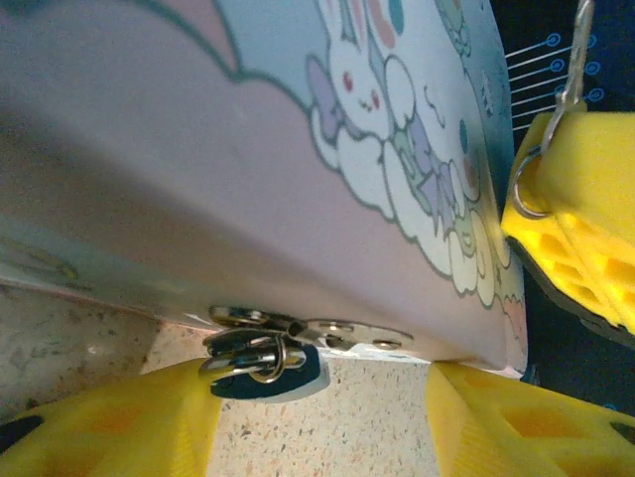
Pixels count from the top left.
Judging from the image, how far is the spot at <594, 109> from the spot at <575, 254> (cm)? Return JSON.
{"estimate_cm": 59.0}
Is the spot at <473, 123> nearer than 19 centimeters to the camera or not? Return JSON.
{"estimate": true}
i need the depth for the spot at <65, 406>
I need it in cm. Return JSON.
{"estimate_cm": 6.8}
distance from camera to the spot at <139, 330> (cm)? Return JSON.
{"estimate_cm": 9.5}
Which has the lower depth value, the spot at <594, 109> or the spot at <227, 389>? Return JSON.
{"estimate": "spot at <227, 389>"}
